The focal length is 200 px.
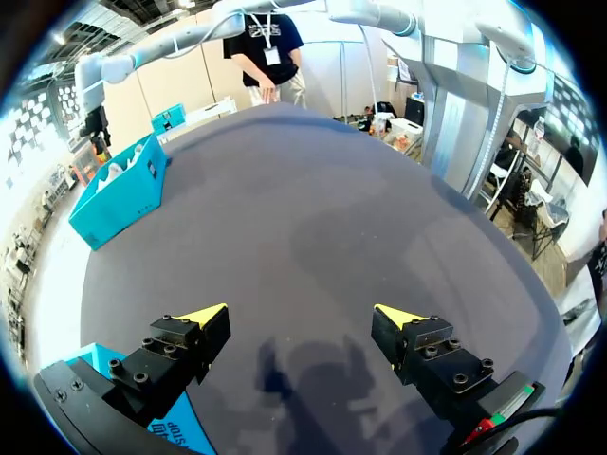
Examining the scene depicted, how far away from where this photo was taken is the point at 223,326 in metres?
0.101

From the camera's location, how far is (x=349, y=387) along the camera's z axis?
0.176 metres

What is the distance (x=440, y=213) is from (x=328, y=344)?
12.59 inches

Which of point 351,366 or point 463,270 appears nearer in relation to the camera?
point 351,366

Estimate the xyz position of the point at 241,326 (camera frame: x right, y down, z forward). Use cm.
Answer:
(-8.0, 12.5, 23.6)

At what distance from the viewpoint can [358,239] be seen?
0.312 meters

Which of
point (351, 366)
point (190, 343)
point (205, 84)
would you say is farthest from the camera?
point (205, 84)

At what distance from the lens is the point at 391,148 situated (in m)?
0.500

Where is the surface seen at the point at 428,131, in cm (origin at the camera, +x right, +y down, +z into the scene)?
(53.4, -42.7, 64.6)

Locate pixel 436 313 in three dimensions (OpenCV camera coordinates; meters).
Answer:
(0.187, 0.113, 0.216)

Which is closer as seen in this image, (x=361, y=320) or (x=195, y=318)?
(x=195, y=318)

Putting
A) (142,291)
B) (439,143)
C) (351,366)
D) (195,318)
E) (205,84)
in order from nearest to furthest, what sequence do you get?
(195,318)
(351,366)
(142,291)
(439,143)
(205,84)

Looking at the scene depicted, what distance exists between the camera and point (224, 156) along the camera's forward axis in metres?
0.554

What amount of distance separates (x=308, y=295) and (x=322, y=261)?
5.7cm

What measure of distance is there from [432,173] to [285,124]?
0.533 meters

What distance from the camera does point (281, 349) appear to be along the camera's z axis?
21.5 centimetres

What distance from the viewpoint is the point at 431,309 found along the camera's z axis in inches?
8.71

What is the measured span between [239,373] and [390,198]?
38.9 centimetres

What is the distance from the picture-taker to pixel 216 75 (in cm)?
151.9

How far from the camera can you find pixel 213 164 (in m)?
0.529

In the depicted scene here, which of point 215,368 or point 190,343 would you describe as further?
point 215,368

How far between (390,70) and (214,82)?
241.6 cm

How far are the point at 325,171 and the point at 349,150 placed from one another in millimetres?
123
